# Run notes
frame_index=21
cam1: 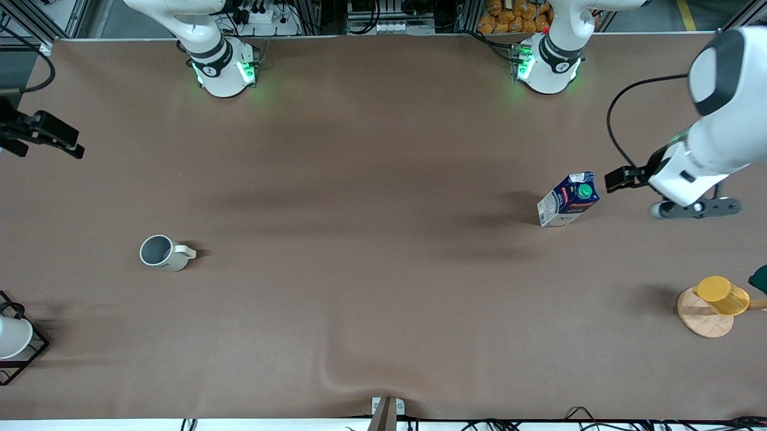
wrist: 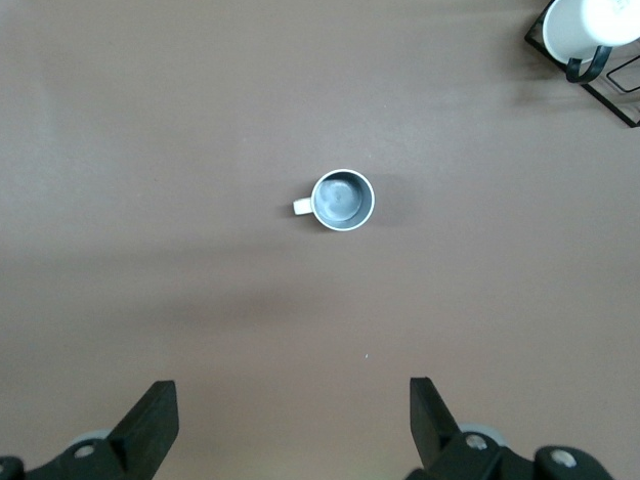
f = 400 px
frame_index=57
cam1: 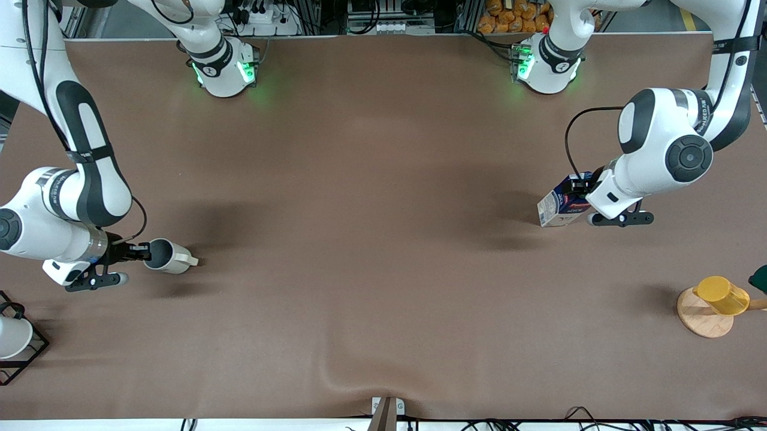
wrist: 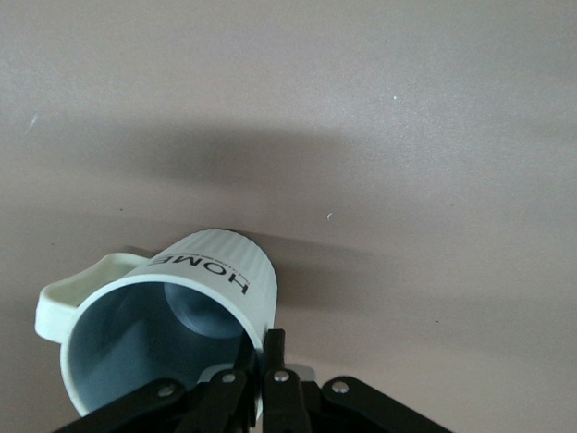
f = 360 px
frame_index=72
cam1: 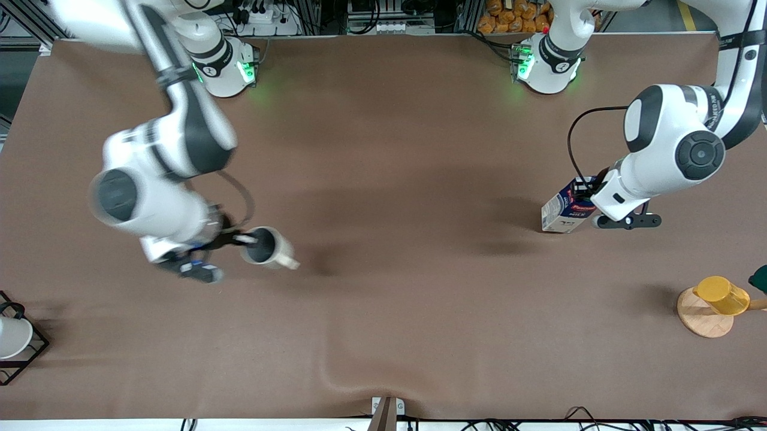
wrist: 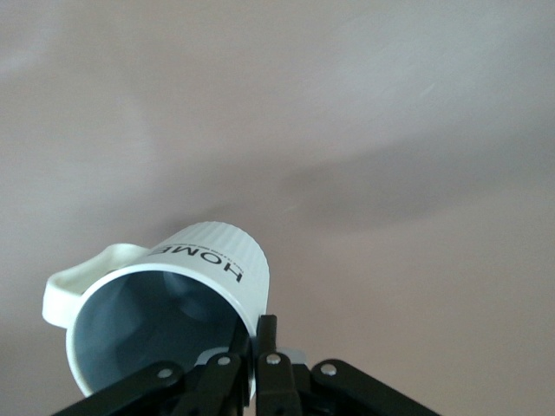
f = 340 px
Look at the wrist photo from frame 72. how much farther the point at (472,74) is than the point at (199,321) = 10.0 centimeters
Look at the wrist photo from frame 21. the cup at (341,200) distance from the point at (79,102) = 42.0 centimeters
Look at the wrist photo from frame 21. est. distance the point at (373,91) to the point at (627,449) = 74.9 centimeters
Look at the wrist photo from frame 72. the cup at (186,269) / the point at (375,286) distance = 30.6 centimeters
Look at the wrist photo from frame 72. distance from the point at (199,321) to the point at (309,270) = 18.7 centimeters
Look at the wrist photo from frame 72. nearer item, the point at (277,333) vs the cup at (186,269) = The cup at (186,269)
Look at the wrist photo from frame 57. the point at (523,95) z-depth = 19.3 centimeters
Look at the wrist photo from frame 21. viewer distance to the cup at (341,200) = 61.0 centimeters
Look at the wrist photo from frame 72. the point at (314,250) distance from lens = 38.6 centimeters
